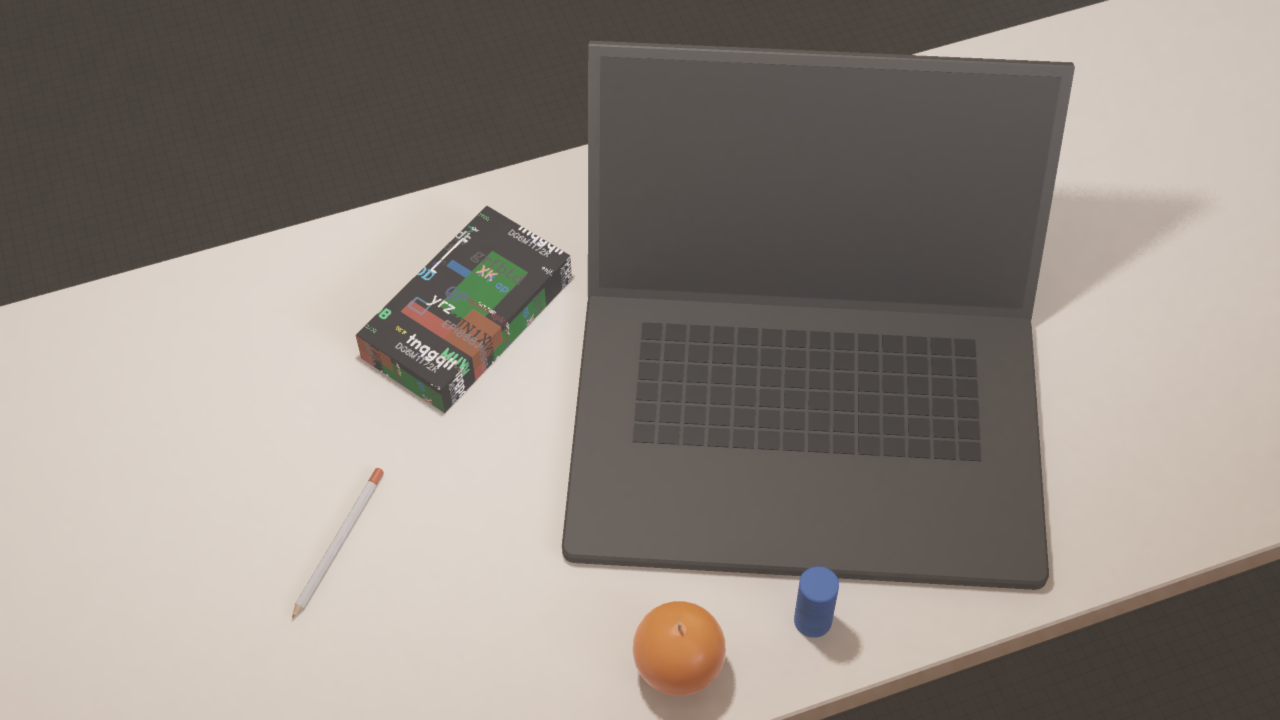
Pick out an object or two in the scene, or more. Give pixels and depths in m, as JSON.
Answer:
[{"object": "box", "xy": [464, 308], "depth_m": 1.359}, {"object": "pencil", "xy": [337, 541], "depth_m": 1.276}]

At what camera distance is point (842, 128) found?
4.251 ft

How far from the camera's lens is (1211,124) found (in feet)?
4.941

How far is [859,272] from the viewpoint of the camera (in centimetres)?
136.4

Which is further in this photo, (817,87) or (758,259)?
(758,259)

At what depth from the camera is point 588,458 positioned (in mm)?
1308

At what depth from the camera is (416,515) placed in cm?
129.6

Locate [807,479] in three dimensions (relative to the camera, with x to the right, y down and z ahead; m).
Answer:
(0.125, 0.090, 1.297)

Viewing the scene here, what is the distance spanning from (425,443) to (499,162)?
1125 millimetres

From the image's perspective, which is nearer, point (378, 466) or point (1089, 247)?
point (378, 466)

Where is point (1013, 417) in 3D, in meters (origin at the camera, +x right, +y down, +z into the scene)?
(0.286, 0.044, 1.326)

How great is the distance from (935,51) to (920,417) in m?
0.399

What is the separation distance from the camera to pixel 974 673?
1.974 meters

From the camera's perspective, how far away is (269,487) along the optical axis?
1310 millimetres

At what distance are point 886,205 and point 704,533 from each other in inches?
11.41

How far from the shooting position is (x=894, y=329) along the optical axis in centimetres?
137.3

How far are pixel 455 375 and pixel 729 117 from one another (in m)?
0.286
